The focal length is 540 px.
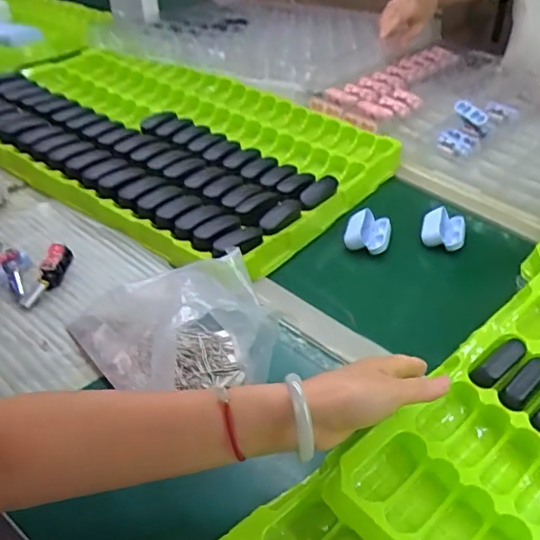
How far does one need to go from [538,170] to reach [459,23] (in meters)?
0.861

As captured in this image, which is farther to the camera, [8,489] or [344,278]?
[344,278]

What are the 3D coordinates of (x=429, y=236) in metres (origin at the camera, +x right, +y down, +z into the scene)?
(0.203, -0.040, 0.677)

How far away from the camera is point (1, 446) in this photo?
332 millimetres

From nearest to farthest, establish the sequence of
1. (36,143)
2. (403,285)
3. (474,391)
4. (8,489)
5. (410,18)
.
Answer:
(8,489)
(474,391)
(403,285)
(36,143)
(410,18)

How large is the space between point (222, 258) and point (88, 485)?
0.917 feet

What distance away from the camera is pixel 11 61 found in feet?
3.226

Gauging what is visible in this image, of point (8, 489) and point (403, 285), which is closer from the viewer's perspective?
point (8, 489)

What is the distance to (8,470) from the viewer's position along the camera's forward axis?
330 millimetres

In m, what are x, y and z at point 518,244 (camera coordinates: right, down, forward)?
(0.334, -0.033, 0.704)

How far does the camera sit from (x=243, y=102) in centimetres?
96.7

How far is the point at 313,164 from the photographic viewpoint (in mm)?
834

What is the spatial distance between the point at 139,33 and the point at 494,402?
0.870 m

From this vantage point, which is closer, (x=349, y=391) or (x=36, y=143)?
(x=349, y=391)

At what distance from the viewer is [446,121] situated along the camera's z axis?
35.80 inches

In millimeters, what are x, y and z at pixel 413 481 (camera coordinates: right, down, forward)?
(110, 162, 381)

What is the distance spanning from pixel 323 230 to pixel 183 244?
0.181 meters

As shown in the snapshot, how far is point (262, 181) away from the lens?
730 millimetres

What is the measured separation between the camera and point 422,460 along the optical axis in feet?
1.257

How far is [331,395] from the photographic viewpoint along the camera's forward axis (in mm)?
352

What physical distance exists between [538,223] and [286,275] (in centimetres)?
37.9

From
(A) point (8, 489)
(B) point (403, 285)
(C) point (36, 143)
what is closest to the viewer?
(A) point (8, 489)

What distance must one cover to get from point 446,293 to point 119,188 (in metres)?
0.414
